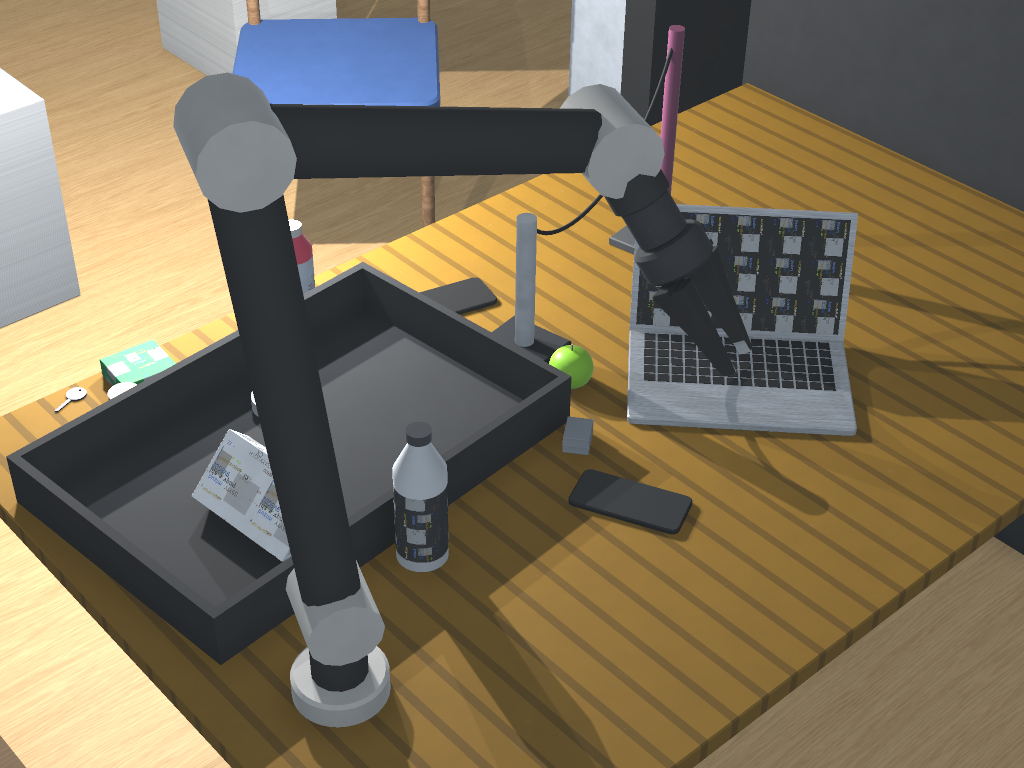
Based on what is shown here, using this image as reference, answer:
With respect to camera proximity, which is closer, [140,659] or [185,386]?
[140,659]

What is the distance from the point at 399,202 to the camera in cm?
382.4

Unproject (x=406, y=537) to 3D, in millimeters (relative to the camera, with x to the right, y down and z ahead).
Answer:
(-125, 181, 1868)

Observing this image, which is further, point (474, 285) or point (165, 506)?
point (474, 285)

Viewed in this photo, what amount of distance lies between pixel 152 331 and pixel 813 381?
1.698m

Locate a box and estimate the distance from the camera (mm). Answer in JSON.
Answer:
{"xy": [135, 363], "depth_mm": 2170}

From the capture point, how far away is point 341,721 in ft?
5.567

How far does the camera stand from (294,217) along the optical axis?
12.348 feet

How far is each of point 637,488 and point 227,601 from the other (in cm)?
55.1

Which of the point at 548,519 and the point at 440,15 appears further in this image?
the point at 440,15

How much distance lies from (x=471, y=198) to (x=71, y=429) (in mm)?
1977

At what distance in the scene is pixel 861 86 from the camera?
2719 millimetres

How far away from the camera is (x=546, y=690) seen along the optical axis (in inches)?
68.97

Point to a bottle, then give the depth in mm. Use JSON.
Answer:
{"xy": [420, 502], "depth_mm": 1828}

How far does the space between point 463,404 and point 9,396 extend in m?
1.425

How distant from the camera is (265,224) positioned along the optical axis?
132.7 centimetres

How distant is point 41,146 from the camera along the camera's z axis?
324.6 centimetres

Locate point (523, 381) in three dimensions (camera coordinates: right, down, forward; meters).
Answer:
(0.016, -0.003, 2.139)

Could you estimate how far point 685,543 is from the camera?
194.1 cm
